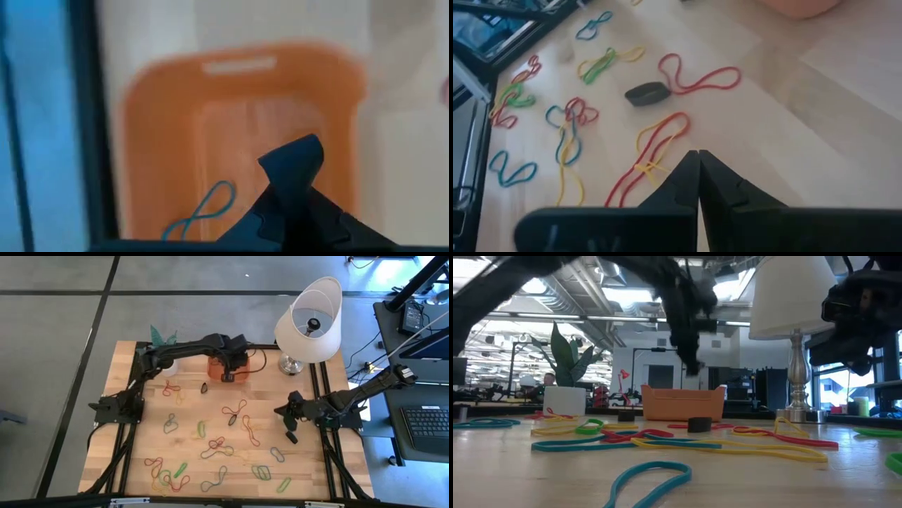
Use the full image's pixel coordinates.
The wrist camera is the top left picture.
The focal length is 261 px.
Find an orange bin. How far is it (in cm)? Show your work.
Location: (158, 120)
Edges: (123, 141), (354, 141)
Span in the image = 354 - 123 = 231 px
Actual span ~ 14.5 cm
Distance from the camera = focal length * actual span / span in the image = 261 * 14.5 / 231 = 16.4 cm
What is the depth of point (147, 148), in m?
0.17
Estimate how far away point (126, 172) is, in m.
0.16
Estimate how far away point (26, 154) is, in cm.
26.2
